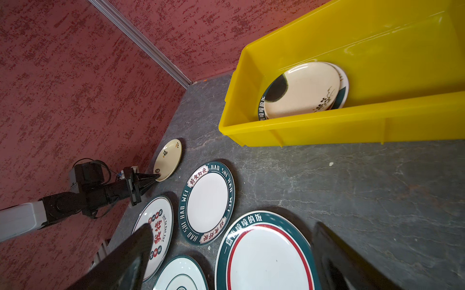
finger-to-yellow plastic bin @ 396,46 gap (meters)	0.41
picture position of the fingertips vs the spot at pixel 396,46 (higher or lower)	lower
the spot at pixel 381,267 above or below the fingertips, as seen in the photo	below
